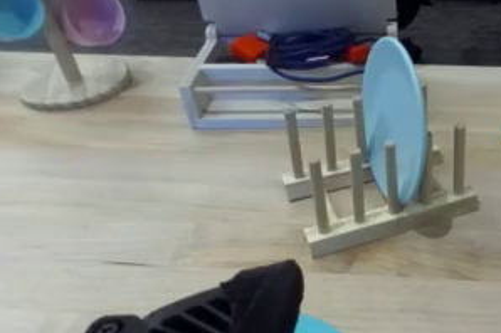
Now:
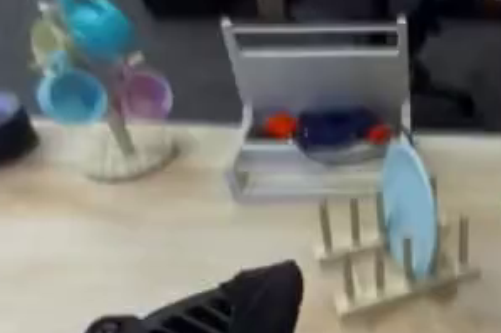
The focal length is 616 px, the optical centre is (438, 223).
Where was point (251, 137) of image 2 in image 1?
[213, 58]
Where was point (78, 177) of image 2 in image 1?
[15, 106]
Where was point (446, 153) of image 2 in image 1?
[439, 81]
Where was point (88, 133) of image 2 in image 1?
[29, 63]
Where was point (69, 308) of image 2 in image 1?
out of view
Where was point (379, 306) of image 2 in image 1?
[357, 237]
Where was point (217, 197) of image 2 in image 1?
[174, 127]
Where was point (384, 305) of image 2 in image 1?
[363, 235]
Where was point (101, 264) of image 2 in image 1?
[32, 196]
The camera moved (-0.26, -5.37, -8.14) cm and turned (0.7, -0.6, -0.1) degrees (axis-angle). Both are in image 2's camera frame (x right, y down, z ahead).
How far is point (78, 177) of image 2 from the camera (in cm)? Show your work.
Same point in image 1: (15, 106)
Lens distortion: small
Without the rotation = (15, 106) rotated by (-0.7, 0.6, 0.1) degrees = (26, 114)
Parallax in y = 114 - 177 = -63 px
Pixels from centre = 114 - 223 = -109 px
Depth = (focal length * move down - pixels from centre * move ahead) / parallax = (616 * (-5.37) - (-109) * (-8.14)) / (-63) = (-3307.92 - 887.26) / (-63) = -4195.18 / (-63) = 66.6 cm
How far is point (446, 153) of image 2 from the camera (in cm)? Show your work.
Same point in image 1: (439, 81)
Lens distortion: small
Without the rotation = (439, 81) rotated by (-0.7, 0.6, 0.1) degrees = (446, 89)
Parallax in y = 89 - 153 = -64 px
Pixels from centre = 89 - 223 = -134 px
Depth = (focal length * move down - pixels from centre * move ahead) / parallax = (616 * (-5.37) - (-134) * (-8.14)) / (-64) = (-3307.92 - 1090.76) / (-64) = -4398.68 / (-64) = 68.7 cm
